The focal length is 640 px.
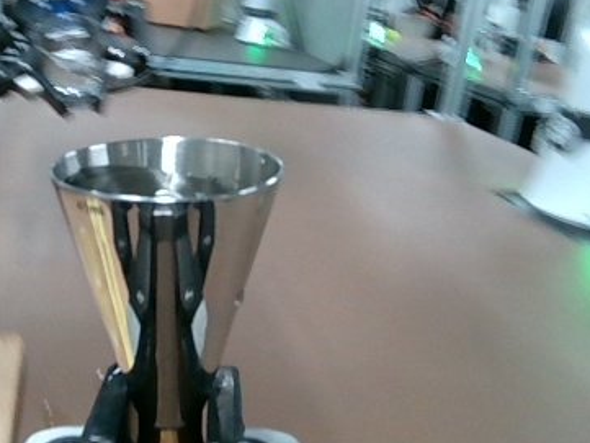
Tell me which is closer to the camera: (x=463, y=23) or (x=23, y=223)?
(x=23, y=223)

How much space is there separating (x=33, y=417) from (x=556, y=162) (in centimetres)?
77.2

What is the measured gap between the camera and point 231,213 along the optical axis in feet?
0.370

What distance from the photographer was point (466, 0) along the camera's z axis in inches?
60.52

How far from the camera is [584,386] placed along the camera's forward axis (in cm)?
52.1

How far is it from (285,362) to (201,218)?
0.381m

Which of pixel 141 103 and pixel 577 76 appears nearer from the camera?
pixel 577 76

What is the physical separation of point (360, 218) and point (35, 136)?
0.496 meters

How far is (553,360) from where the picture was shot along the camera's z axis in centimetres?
55.1

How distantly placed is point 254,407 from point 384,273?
0.892 feet

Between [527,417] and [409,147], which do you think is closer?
[527,417]

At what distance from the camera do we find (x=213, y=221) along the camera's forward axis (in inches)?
4.36

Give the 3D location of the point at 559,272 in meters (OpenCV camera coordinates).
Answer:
(0.286, 0.053, 0.739)

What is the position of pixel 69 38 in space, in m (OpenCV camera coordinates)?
(-0.154, -0.125, 0.411)

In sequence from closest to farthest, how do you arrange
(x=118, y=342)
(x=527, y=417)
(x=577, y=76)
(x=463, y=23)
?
(x=118, y=342), (x=527, y=417), (x=577, y=76), (x=463, y=23)

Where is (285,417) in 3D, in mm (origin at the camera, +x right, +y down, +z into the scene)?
(-7, 124, 416)

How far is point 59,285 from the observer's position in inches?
20.37

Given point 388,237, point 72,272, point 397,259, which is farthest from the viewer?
point 388,237

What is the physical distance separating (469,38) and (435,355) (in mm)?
1202

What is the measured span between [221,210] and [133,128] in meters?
0.979

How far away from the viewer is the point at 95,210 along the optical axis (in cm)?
10.8

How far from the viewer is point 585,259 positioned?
0.793 m

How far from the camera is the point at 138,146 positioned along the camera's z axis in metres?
0.140
